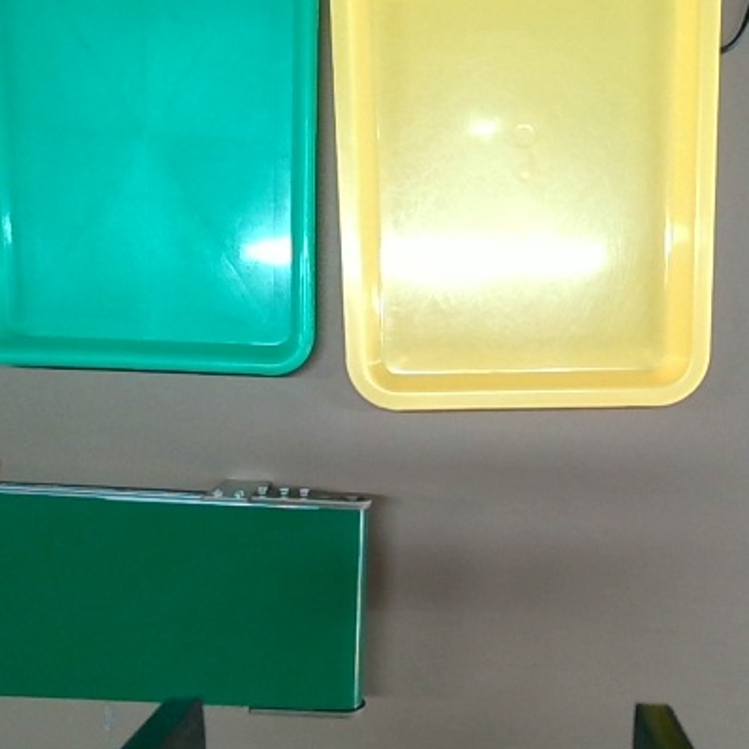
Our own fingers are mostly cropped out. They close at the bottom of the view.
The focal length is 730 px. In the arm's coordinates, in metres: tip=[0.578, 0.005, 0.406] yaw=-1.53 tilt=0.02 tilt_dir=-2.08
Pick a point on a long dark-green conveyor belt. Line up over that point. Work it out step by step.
Long dark-green conveyor belt: at (112, 595)
Going straight down, the gripper lands at: (447, 467)
Gap right in the picture ≈ -0.235 m
Gap up in the picture ≈ -0.077 m
Picture right, in the arm's axes = (cos(yaw), sin(yaw)) = (cos(-1.53), sin(-1.53)) = (0.041, -0.999)
Picture up, in the arm's axes = (-sin(yaw), cos(yaw)) = (0.999, 0.041)
Move = gap right × picture right + gap up × picture up = -0.235 × (0.041, -0.999) + (-0.077) × (0.999, 0.041) = (-0.087, 0.232) m
Target = tip + move = (0.578, 0.005) + (-0.087, 0.232) = (0.491, 0.237) m
Length of the move = √((-0.087)² + 0.232²) = 0.248 m
Already lined up (within 0.02 m)? 0.248 ≥ 0.02, so no
